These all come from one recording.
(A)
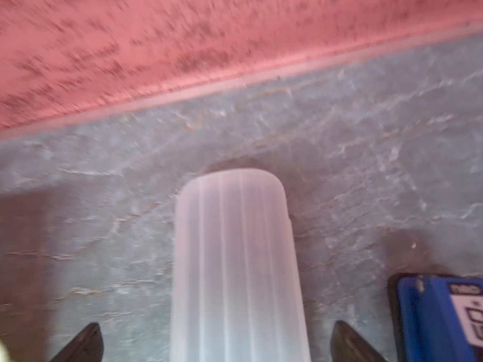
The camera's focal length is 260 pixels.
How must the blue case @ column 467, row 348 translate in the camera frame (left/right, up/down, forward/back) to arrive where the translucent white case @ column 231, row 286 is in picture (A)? Left: 4 inches, up: 0 inches and forward: 2 inches
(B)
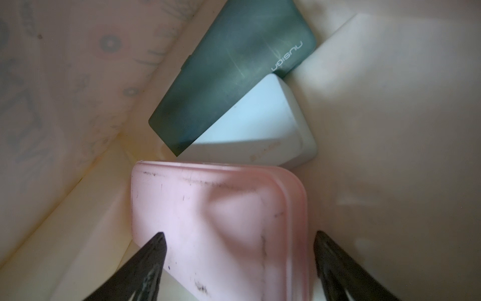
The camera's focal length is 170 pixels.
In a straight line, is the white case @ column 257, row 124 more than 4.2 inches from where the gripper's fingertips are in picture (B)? No
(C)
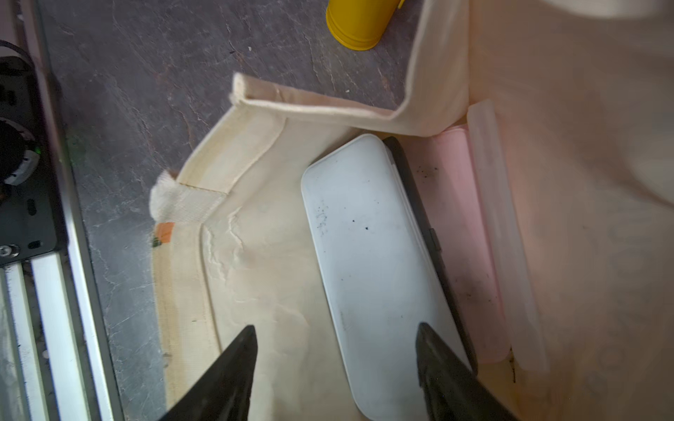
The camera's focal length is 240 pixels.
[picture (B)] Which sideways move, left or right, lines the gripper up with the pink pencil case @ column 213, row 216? Left
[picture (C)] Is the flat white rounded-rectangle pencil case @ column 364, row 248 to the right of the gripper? Yes
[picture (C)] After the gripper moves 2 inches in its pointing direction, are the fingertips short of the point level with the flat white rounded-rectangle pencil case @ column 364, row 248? Yes
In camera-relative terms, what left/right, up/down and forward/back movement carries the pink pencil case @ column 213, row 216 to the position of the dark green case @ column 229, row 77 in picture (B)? Right: 0 inches, up: 4 inches and forward: 1 inch
